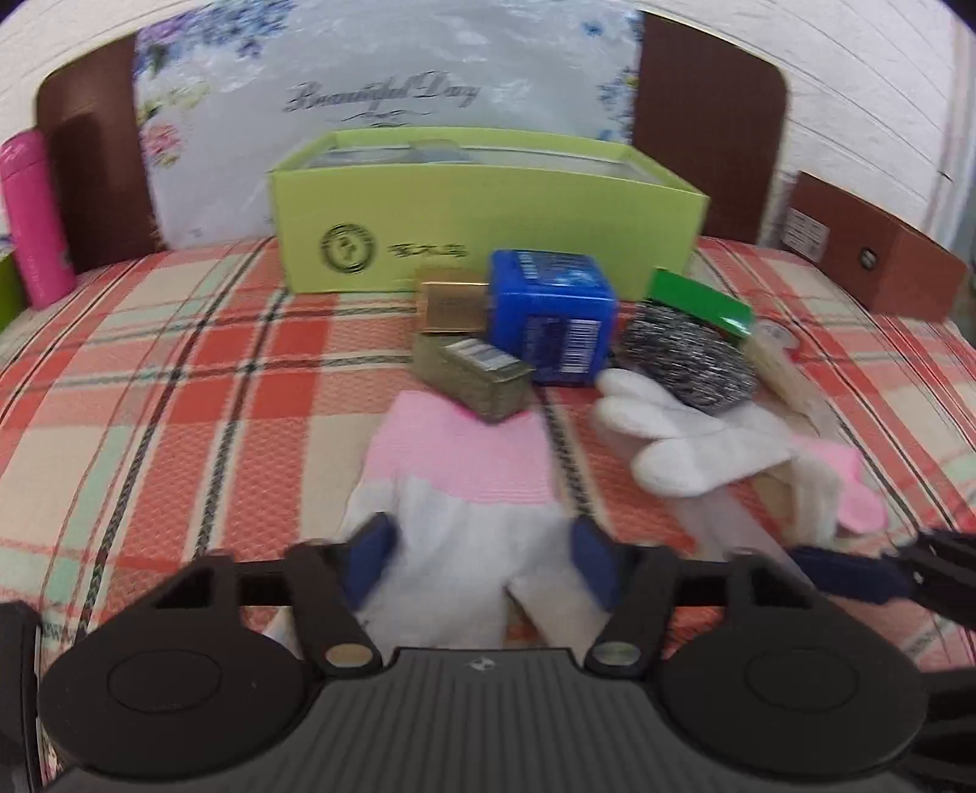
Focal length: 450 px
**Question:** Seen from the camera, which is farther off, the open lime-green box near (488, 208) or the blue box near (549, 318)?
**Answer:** open lime-green box

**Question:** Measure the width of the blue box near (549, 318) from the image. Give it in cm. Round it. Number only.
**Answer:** 6

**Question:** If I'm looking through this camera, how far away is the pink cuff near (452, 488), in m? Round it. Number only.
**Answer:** 0.17

